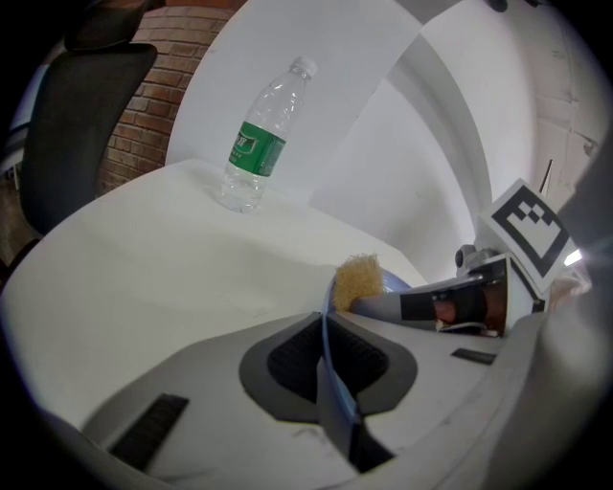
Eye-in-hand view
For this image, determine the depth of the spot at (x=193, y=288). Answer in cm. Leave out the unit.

8.9

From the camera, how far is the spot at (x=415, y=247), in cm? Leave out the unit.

89.9

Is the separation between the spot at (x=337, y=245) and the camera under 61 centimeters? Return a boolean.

true

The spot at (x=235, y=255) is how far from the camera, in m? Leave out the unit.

0.138

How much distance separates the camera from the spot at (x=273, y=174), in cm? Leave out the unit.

33.5

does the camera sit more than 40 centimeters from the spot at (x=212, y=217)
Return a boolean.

false

